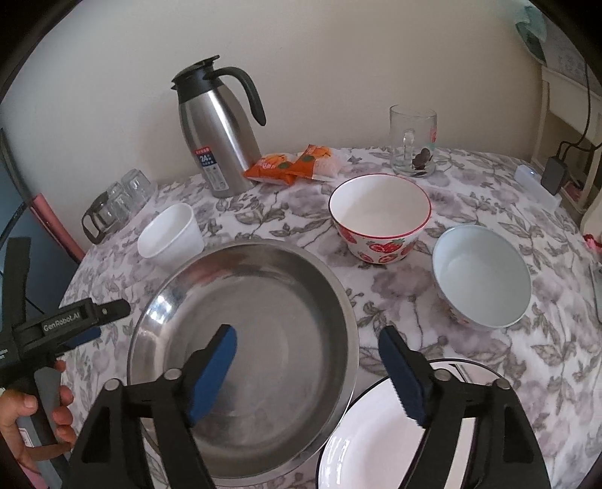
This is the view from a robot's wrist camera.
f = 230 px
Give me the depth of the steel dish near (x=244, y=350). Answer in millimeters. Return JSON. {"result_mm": 199}
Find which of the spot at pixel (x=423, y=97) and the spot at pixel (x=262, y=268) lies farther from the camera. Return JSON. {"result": "spot at pixel (x=423, y=97)"}
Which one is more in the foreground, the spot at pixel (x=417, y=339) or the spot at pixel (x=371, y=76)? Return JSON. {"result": "spot at pixel (x=417, y=339)"}
